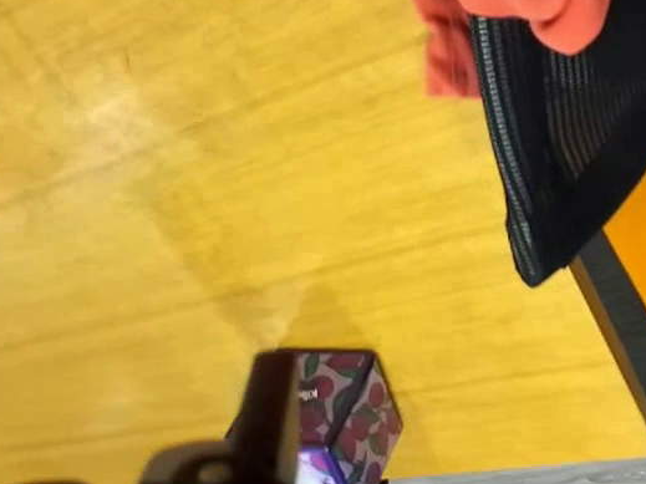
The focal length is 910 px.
1. Between the spot at column 46, row 412 and the spot at column 289, row 197, which is at greater depth?
the spot at column 46, row 412
2. Between the spot at column 330, row 403 and the spot at column 4, row 289, which is at greater depth?
the spot at column 4, row 289
3. distance camera the spot at column 196, row 382
Roughly is fine.
1034 millimetres
4. Work out how far the spot at column 201, row 412 is from the camera's viewpoint. Roughly is fine.
1063 millimetres
5. If I'm looking through this camera, how far away is the spot at column 80, row 395? Roughly is fine.
1131 millimetres
